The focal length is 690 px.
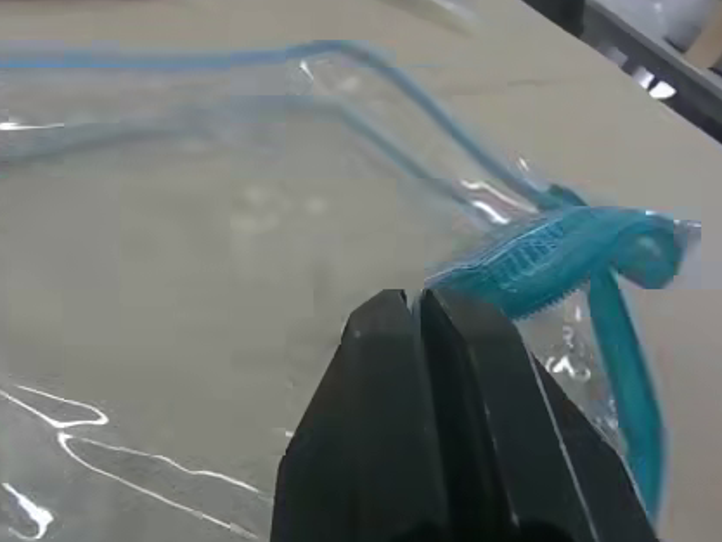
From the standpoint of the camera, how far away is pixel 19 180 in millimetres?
175

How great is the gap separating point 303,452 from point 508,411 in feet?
0.07

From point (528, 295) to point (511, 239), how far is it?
0.61 inches

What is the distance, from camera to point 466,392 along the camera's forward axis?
0.07 meters

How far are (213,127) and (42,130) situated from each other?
64 mm

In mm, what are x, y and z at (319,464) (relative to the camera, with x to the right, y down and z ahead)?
(-4, 18, 64)

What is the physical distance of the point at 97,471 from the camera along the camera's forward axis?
129 mm

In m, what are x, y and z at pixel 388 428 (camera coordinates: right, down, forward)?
(0.003, 0.015, 0.064)

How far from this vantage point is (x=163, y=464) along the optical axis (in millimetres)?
137

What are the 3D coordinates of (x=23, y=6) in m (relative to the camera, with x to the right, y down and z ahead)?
(-0.125, -0.098, 0.248)

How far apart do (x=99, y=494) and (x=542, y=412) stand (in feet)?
0.31

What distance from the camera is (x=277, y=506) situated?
0.06m

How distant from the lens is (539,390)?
0.07m

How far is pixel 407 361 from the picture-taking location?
72 mm

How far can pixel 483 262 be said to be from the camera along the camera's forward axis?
0.409 feet

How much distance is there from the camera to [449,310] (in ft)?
0.26
